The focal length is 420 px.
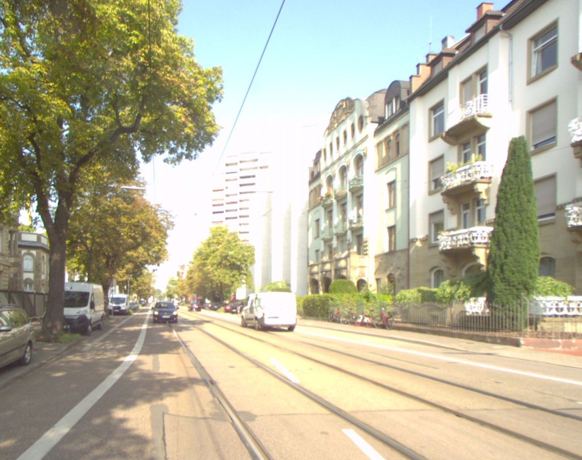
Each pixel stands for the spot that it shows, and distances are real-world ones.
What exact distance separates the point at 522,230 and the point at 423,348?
5.29 metres

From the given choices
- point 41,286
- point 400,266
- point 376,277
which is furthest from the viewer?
point 41,286

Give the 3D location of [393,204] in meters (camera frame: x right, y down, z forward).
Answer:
(7.46, -1.72, 36.44)

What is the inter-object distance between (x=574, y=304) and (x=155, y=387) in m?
17.2

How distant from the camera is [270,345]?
1501 centimetres

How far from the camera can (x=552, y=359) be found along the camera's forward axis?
13898 mm

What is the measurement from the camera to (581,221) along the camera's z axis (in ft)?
65.8

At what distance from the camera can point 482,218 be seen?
29605 millimetres

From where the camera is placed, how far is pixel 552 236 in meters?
22.8

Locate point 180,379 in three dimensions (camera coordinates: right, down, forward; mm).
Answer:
(-2261, 3043, 8040)

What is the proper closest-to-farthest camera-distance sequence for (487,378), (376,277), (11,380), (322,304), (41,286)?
(11,380), (487,378), (322,304), (376,277), (41,286)

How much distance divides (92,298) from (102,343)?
3.52 m

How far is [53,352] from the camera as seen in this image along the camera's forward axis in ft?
38.4

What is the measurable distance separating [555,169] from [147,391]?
2215 centimetres

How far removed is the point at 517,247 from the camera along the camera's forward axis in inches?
676

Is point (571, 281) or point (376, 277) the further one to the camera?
point (376, 277)

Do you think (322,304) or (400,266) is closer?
(322,304)

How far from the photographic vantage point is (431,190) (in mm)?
31584

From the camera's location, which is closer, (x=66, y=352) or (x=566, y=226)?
(x=66, y=352)

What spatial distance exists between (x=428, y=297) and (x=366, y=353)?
1039 centimetres

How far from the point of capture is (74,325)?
52.0 ft

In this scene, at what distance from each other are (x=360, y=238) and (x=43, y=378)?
33970 mm

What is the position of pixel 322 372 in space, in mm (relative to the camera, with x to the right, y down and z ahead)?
(656, 3234, 9556)
